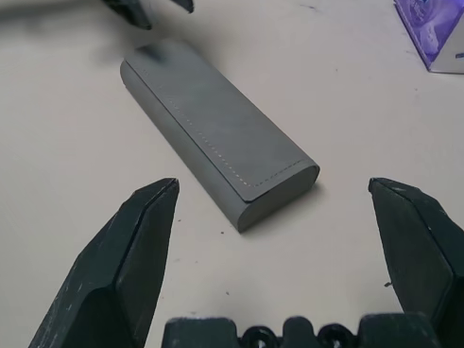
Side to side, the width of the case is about 56mm.
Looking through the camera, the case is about 215mm away.
